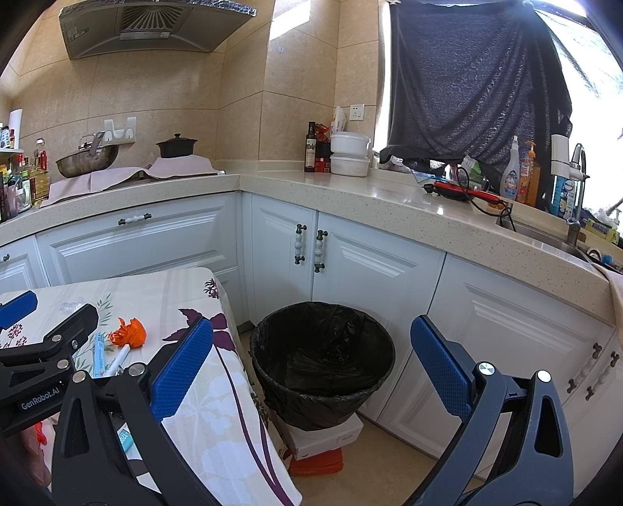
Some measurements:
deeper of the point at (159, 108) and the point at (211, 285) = point at (159, 108)
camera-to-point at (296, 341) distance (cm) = 52.3
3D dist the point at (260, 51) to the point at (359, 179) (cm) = 75.9
